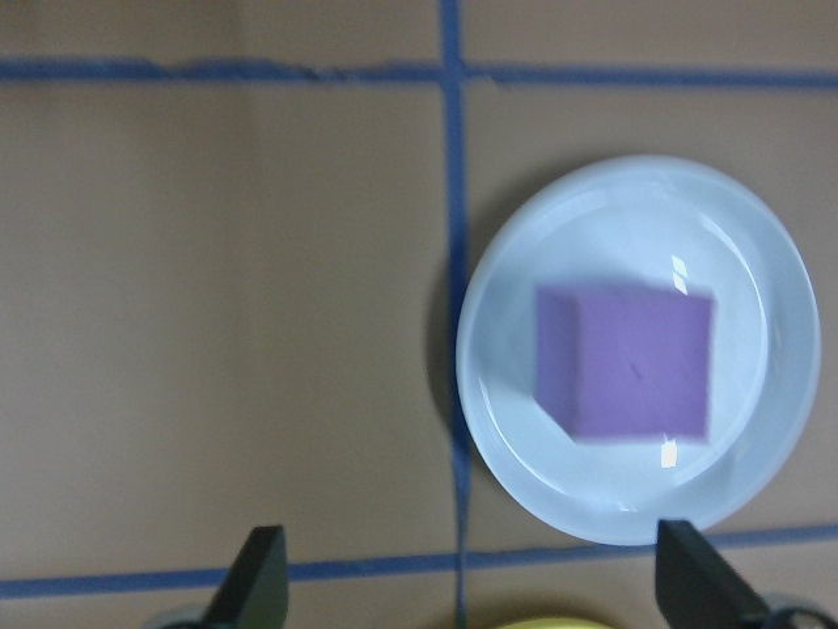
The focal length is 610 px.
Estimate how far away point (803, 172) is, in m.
0.317
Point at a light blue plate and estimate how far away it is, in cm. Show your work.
Position in the image: (504, 433)
Endpoints: (461, 403), (813, 296)
Apparent span = √((813 - 461)² + (403 - 296)²) = 368 px
Physical span ≈ 19.3 cm
Depth = focal length · physical span / apparent span = 610 · 19.3 / 368 = 32.0 cm
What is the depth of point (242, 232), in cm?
29.4
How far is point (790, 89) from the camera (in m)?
0.310
